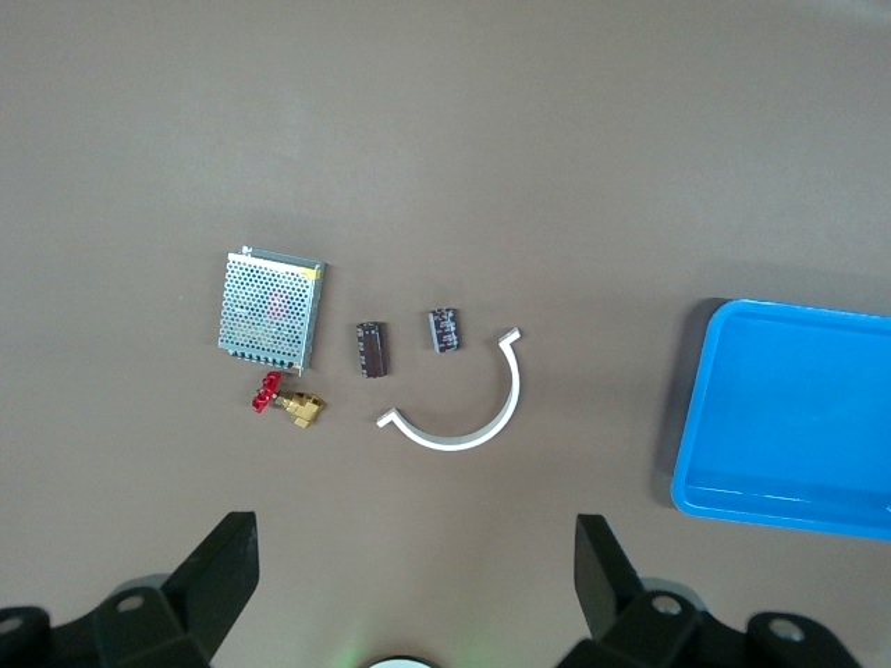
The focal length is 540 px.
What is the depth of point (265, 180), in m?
0.61
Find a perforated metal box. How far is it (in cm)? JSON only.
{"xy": [273, 288], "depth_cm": 59.7}
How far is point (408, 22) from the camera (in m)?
0.57
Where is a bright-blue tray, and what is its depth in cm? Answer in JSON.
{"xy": [787, 432], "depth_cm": 64.4}
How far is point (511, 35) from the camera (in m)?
0.57
